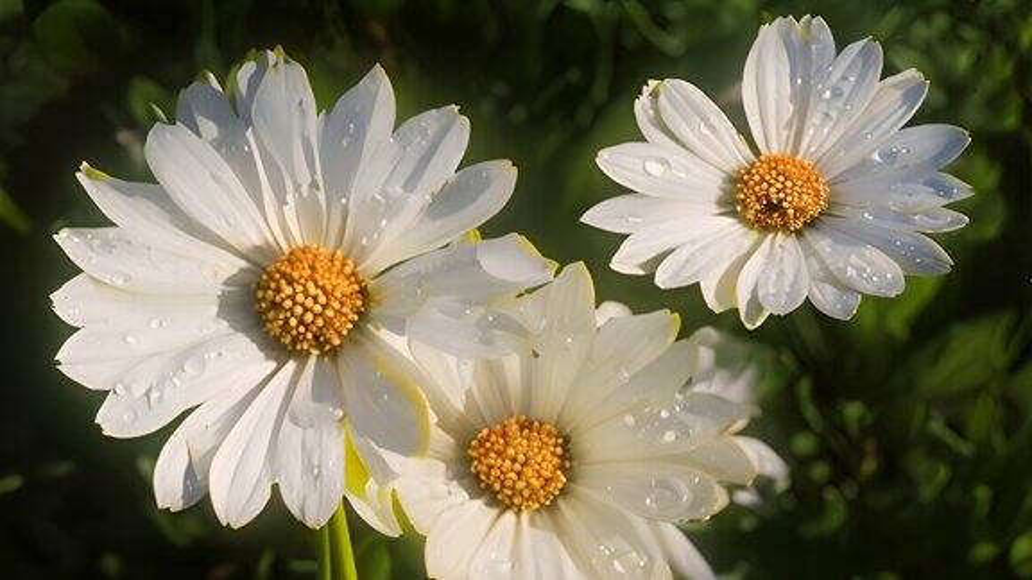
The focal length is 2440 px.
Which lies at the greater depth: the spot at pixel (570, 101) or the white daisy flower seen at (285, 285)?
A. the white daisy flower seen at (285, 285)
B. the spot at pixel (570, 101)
B

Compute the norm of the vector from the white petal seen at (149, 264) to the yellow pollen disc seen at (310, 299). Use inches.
0.8 inches

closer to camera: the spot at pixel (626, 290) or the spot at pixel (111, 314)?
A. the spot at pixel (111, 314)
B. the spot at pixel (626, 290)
A

